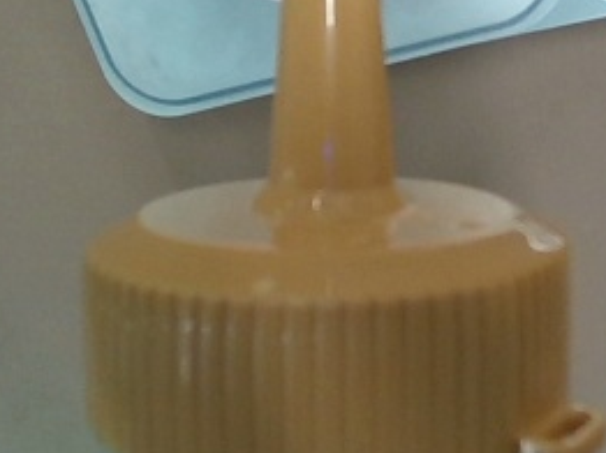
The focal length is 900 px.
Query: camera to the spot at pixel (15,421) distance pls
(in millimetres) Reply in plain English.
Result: The distance between the lens and the spot at pixel (15,421) is 416 mm.
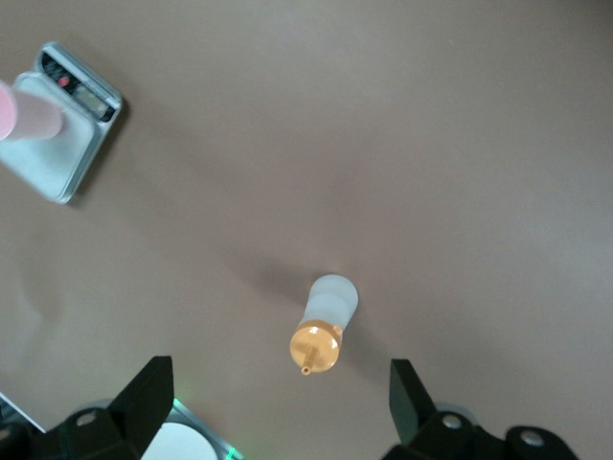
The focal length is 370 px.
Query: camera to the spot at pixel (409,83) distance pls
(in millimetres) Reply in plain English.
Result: The distance between the lens and the spot at pixel (409,83) is 466 mm.
